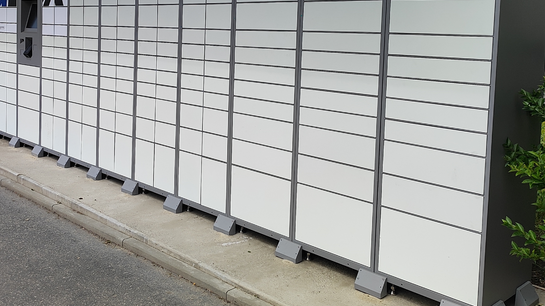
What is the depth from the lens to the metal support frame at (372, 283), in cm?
310.6
